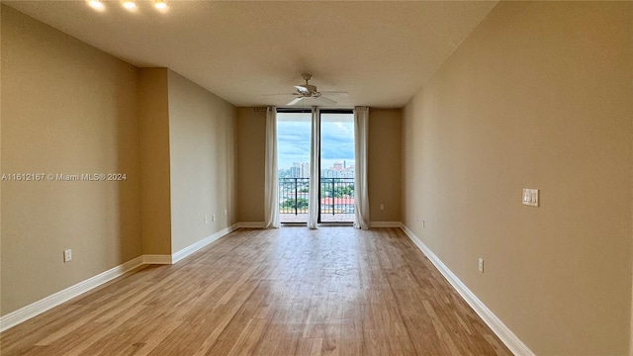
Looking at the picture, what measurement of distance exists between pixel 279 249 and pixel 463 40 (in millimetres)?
3669

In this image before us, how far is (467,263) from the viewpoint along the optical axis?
2.86m

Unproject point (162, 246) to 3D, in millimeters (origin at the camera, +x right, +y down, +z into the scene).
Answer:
(-2032, 908, 4012)

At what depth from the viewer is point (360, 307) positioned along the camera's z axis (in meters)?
2.69

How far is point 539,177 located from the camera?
1.78 meters

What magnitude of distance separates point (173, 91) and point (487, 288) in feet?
13.7

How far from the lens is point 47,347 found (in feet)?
6.91

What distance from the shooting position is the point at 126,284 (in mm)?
3316

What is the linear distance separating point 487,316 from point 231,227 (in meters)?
4.98

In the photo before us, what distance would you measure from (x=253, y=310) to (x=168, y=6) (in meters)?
2.62

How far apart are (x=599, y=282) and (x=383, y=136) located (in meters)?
5.42

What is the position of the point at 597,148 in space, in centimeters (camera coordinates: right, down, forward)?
(127, -13, 137)

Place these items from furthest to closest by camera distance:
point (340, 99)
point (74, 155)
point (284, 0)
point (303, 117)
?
1. point (303, 117)
2. point (340, 99)
3. point (74, 155)
4. point (284, 0)

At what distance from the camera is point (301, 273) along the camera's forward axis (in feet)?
11.9

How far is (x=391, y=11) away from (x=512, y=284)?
2247mm

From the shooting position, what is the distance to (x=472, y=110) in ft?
9.02

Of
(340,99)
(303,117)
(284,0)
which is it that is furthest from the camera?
(303,117)

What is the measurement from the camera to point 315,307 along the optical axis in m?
2.71

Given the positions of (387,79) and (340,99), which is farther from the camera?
(340,99)

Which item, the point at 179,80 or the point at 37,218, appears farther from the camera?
the point at 179,80

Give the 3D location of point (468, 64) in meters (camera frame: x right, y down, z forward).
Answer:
(1.43, -1.07, 2.87)

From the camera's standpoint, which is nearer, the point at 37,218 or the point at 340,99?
the point at 37,218

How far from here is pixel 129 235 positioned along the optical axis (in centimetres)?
380
